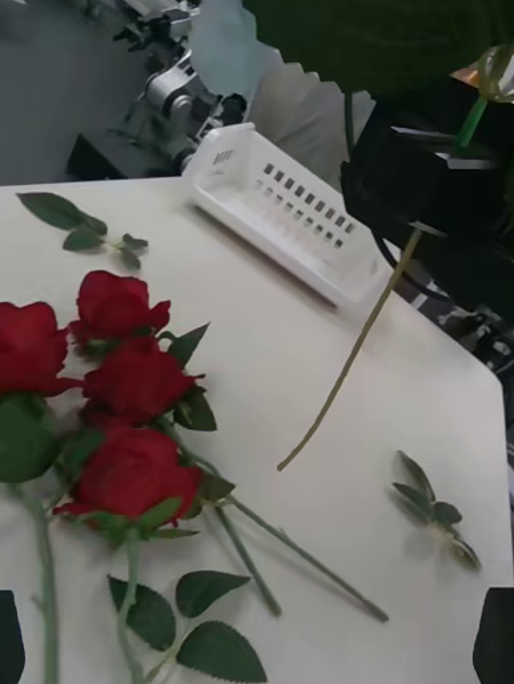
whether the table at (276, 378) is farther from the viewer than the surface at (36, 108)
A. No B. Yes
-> A. No
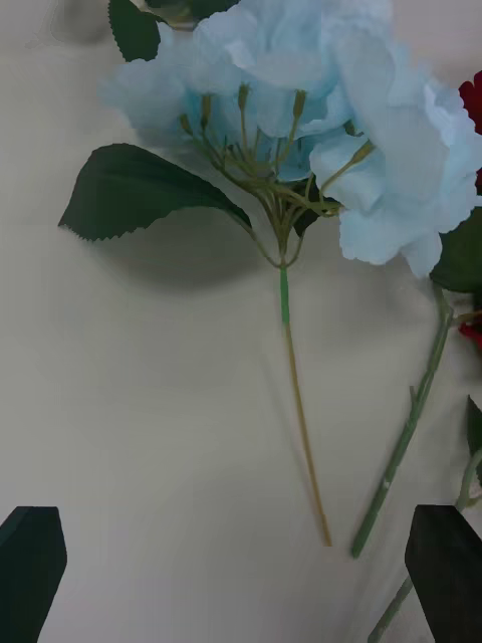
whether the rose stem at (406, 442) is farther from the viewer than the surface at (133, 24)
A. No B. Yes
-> B. Yes
